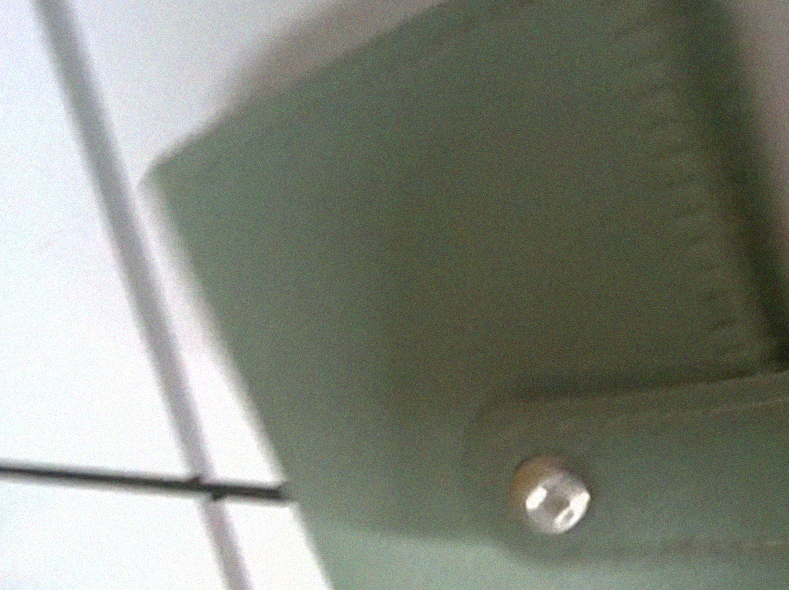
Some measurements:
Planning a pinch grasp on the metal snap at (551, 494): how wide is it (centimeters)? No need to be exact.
About 1 centimeter.
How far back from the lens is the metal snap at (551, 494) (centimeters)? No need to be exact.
10 centimeters from the camera.
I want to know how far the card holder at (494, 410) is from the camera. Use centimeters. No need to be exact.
Close to 10 centimeters.
